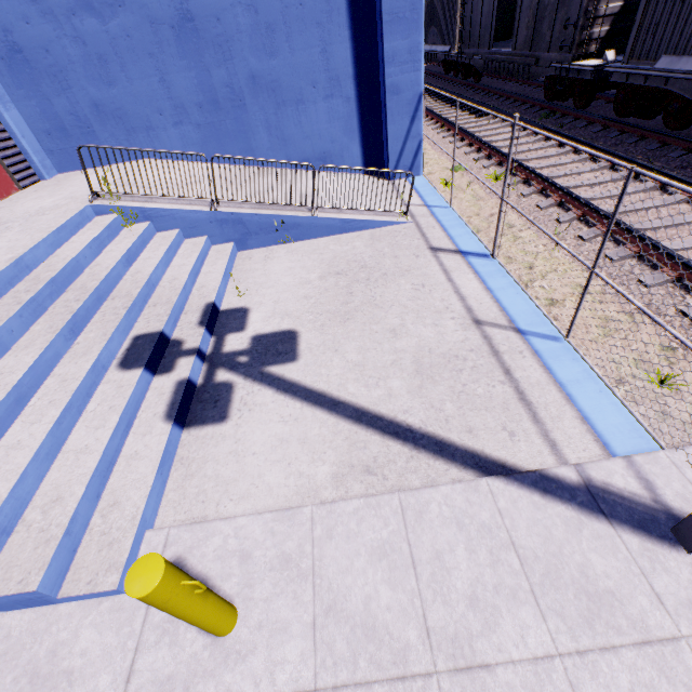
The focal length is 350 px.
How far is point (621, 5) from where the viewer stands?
34.9ft

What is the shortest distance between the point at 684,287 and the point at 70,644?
790 centimetres

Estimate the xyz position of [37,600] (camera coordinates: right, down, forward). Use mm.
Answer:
(-2525, 2083, 2830)

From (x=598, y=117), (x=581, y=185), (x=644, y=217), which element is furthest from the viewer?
(x=598, y=117)

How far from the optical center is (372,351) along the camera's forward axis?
15.9 ft

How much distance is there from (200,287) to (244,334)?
163cm

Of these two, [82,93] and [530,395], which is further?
[82,93]

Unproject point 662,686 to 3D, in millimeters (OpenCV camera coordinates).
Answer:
(1955, 2102, 2139)

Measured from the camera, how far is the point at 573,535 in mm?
2791

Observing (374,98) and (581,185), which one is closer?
(581,185)

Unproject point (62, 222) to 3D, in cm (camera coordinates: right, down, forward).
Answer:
(-509, -222, 621)

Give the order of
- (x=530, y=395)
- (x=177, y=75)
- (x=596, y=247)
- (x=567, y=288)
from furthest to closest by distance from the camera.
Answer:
(x=177, y=75)
(x=596, y=247)
(x=567, y=288)
(x=530, y=395)

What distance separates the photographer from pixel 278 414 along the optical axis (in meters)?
4.23

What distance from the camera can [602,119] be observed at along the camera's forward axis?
1087 centimetres

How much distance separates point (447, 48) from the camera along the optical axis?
72.0ft

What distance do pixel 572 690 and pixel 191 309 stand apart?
20.0 feet

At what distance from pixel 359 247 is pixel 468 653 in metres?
6.42

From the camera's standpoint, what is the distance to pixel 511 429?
3.67 meters

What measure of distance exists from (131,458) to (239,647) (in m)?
2.19

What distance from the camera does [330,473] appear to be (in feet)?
11.7

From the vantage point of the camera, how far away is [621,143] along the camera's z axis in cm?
973

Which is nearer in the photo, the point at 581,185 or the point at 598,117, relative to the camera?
the point at 581,185

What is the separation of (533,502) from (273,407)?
293 centimetres
